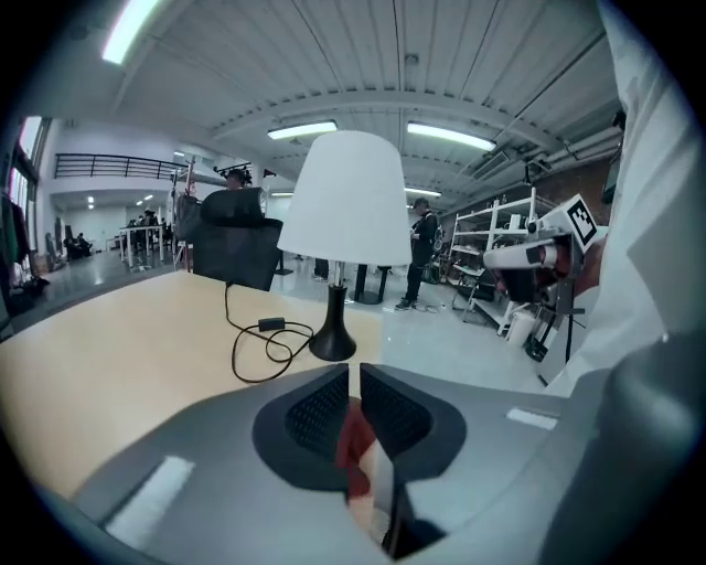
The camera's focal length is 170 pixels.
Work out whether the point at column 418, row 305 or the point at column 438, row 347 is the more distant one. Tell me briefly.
I think the point at column 418, row 305.
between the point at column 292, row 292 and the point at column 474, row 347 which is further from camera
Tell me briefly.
The more distant is the point at column 292, row 292.
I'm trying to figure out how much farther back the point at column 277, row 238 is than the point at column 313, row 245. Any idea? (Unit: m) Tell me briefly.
0.46 m.
